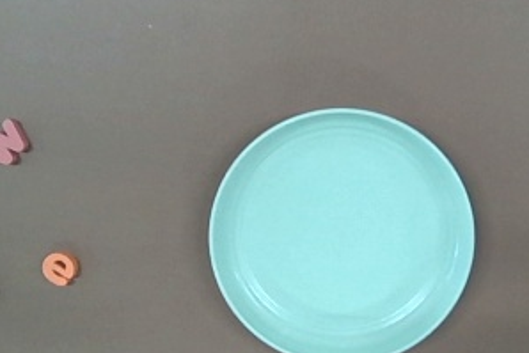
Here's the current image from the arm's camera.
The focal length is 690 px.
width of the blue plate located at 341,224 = 19.8 centimeters.
